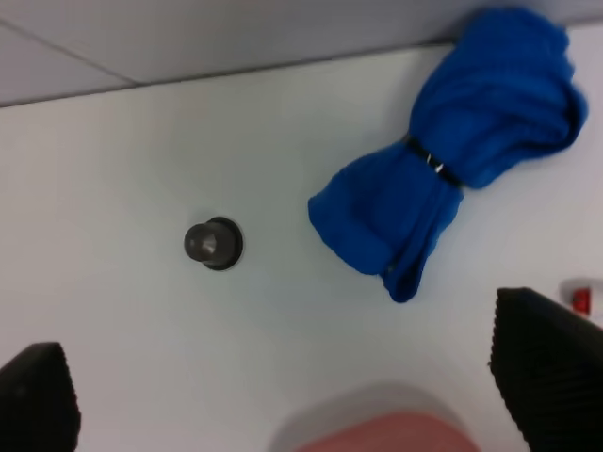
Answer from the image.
What's the spatial distance between point (91, 128) and point (172, 68)? (in centimeters) Return JSON.
=> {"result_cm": 10.3}
What's the spatial distance between point (138, 231) and point (295, 100)? (in centimeters) Return JSON.
=> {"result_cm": 15.6}
What's the spatial distance between point (105, 234) and point (481, 74)? (in centimeters) Return JSON.
=> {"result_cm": 29.8}
Give me the range from the camera to point (172, 68). (in centimeters) Return JSON.
=> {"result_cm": 40.4}
Find the depth of point (91, 128). (in centimeters) Return JSON.
=> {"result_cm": 46.3}
Camera-to-point (105, 234) range? (in centimeters) Return JSON.
=> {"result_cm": 44.5}
